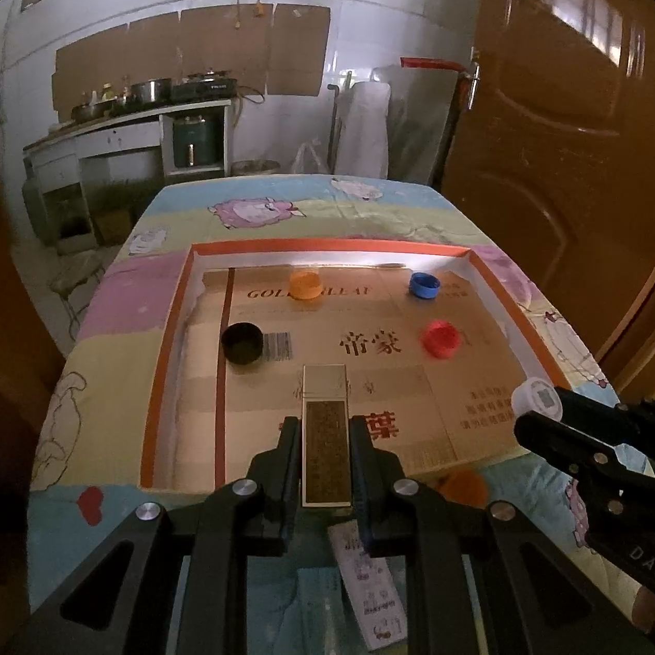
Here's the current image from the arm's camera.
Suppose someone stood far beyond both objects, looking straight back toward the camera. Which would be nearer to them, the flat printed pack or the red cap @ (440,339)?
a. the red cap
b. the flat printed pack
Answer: a
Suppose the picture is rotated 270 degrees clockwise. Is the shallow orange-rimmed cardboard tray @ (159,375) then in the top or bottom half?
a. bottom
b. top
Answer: a
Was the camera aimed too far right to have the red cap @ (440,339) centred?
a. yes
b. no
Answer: b
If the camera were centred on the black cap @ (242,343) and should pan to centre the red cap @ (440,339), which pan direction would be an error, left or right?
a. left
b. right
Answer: a
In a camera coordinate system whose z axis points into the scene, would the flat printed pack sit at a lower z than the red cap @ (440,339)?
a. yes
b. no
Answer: a
